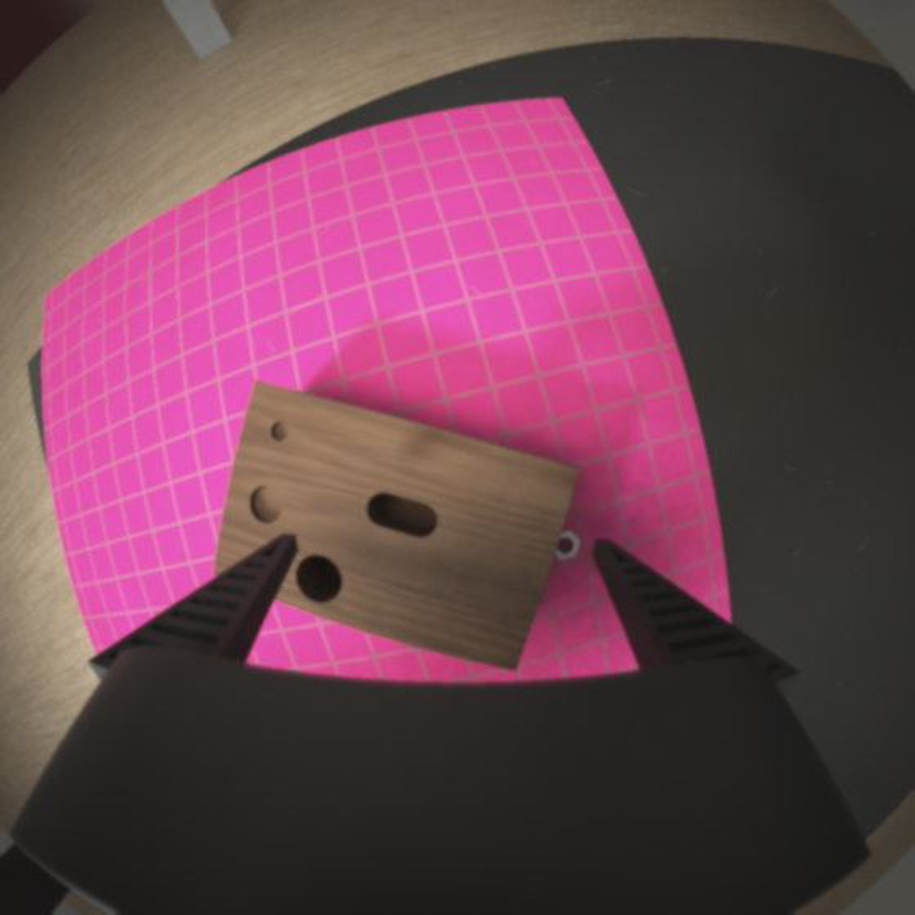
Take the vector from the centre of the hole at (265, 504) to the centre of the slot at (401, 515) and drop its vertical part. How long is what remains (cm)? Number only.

6

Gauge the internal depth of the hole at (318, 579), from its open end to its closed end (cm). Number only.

3

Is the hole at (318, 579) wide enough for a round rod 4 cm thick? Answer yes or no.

no

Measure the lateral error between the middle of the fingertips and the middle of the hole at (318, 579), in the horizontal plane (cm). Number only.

6

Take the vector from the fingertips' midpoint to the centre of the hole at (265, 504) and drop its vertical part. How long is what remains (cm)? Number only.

7

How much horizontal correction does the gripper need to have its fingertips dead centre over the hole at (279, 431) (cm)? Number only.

8

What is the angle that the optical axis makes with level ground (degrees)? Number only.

89

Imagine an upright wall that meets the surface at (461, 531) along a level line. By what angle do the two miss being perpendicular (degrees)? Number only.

0

